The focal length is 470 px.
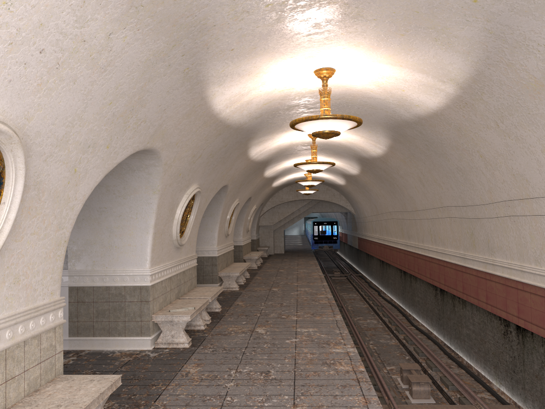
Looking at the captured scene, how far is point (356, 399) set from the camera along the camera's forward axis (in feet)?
16.7

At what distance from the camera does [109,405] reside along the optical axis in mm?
5042

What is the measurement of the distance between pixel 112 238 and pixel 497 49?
19.0 feet

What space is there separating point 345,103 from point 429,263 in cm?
558

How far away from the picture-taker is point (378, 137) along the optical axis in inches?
401

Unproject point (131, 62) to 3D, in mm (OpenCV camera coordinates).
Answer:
(-1192, -1205, 3995)

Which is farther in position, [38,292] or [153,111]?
[153,111]

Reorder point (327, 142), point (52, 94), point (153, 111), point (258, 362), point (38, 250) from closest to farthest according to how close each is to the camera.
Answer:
point (52, 94) → point (38, 250) → point (153, 111) → point (258, 362) → point (327, 142)

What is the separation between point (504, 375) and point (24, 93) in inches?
319

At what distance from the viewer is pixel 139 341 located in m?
7.25

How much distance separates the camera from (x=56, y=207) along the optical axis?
4.25m

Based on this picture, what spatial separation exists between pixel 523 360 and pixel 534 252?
6.01 feet

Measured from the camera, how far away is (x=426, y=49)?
5299mm

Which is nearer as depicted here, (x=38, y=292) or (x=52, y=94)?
(x=52, y=94)

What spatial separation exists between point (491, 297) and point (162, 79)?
6581mm

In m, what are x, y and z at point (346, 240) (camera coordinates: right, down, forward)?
(5.16, 2.55, 33.03)

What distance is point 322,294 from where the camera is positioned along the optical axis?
40.2 ft

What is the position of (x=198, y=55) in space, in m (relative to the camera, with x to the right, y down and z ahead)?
(-0.75, -1.49, 4.74)

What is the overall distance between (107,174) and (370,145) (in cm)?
665

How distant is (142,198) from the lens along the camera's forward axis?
705 cm

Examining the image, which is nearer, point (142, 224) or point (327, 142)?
point (142, 224)

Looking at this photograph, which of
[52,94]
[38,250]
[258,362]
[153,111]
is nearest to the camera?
[52,94]

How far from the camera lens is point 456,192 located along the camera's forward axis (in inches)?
352
